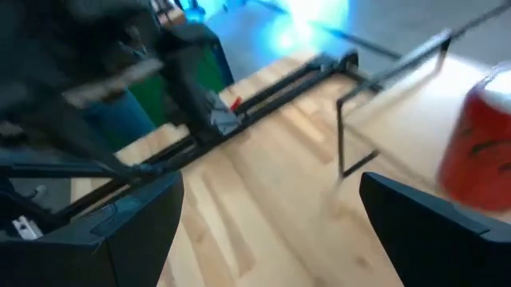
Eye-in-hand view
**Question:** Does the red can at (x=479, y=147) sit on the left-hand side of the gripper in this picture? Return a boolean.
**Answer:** False

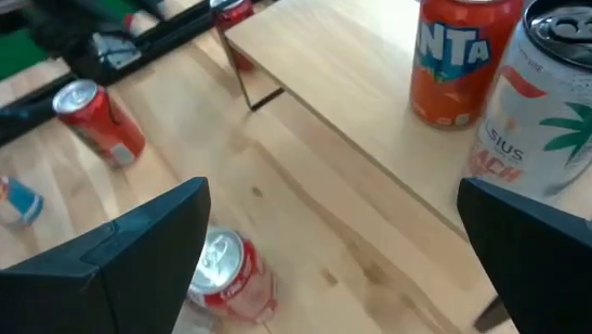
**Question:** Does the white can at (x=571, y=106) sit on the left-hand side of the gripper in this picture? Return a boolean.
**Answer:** False

